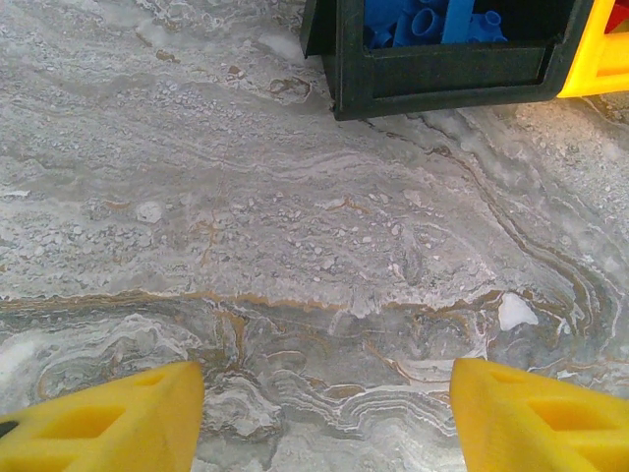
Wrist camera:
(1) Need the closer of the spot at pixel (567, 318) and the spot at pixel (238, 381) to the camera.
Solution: The nearer one is the spot at pixel (238, 381).
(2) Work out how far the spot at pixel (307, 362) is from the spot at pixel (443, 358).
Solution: I get 6 centimetres.
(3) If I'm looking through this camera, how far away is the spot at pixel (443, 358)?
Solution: Maybe 18 centimetres.
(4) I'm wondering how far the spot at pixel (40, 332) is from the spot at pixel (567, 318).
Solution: They're about 24 centimetres apart.
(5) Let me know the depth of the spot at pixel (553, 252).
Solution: About 20 centimetres.
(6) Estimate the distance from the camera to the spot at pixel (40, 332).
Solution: It's about 15 centimetres away.
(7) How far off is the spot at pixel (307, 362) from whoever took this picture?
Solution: 16 centimetres, roughly.
